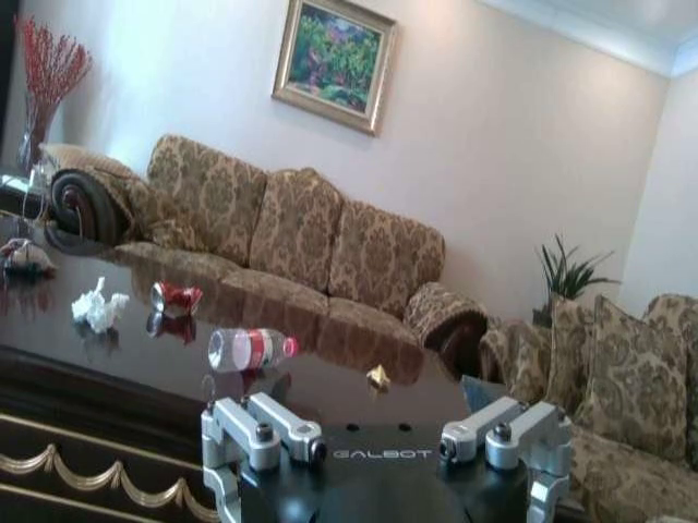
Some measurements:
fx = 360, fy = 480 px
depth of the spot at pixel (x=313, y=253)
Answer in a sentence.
The depth is 2.37 m.
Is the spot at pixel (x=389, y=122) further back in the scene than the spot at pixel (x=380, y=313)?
Yes
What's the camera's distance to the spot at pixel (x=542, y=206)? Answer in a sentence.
I'd estimate 2.81 m.
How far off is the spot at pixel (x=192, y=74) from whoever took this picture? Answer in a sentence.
That's 2.58 m.
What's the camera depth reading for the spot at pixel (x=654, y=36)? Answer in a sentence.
That's 2.79 m.
